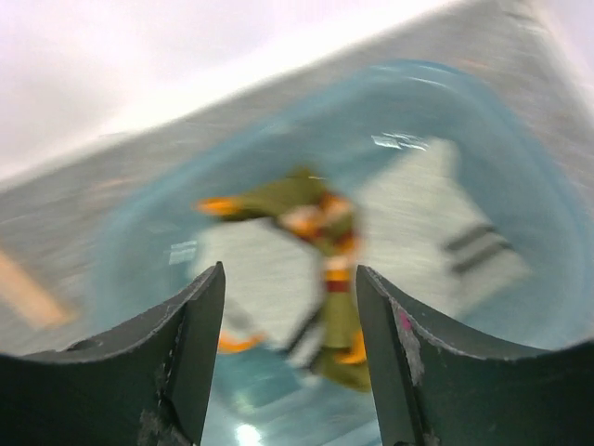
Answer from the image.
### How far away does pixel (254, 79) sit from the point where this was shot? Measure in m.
That's 0.415 metres.

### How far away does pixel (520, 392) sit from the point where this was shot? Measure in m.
That's 0.048 metres.

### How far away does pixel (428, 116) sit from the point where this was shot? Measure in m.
That's 0.322 metres.

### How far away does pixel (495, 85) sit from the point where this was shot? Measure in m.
That's 0.363 metres.

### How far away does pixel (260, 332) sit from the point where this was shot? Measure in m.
That's 0.286 metres.

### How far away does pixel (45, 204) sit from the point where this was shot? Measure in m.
That's 0.418 metres.

